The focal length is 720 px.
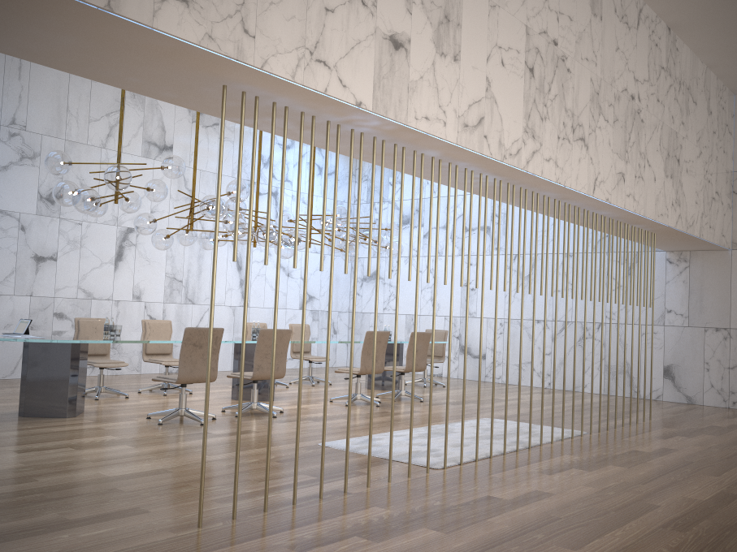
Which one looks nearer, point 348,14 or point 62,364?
point 348,14

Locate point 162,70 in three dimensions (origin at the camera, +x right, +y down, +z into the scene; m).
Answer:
(-1.14, -1.14, 3.98)

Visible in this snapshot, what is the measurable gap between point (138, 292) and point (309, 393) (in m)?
3.78

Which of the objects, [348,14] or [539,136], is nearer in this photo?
[348,14]

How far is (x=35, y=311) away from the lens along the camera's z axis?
36.0ft

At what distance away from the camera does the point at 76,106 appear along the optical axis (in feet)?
37.7

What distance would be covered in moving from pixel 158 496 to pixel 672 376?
9.78m

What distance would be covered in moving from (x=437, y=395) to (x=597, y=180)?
4901 mm

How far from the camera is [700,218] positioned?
1022cm

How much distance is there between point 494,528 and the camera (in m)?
4.18

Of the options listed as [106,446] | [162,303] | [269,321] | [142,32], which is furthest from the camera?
[269,321]

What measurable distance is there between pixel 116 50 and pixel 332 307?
12.6 m

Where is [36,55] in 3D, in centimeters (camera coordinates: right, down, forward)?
(-177, -118, 383)

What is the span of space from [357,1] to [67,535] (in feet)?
11.4

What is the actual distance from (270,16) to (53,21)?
1.14 metres

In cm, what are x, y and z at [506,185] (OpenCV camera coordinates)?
(132, -87, 693)

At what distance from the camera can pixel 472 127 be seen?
5550 mm

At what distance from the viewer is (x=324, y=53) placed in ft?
14.0

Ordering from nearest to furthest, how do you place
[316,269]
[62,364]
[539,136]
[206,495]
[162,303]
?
[206,495], [539,136], [62,364], [162,303], [316,269]

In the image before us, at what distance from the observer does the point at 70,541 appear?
11.8 feet

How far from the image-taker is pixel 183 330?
13051 millimetres

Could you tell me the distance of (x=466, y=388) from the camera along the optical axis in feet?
41.4

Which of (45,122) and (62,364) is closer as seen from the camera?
(62,364)
